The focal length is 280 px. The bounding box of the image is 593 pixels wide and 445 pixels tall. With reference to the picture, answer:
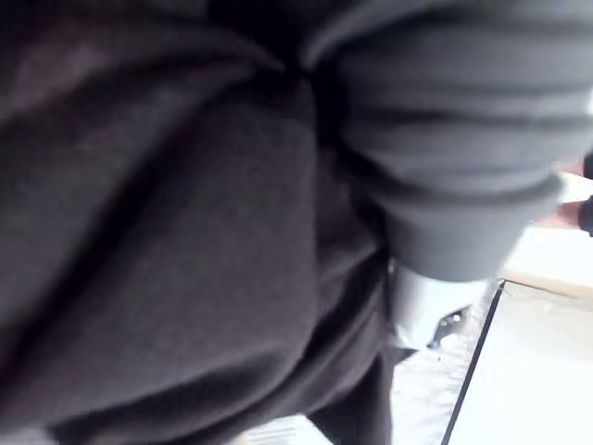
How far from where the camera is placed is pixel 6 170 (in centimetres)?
10.4
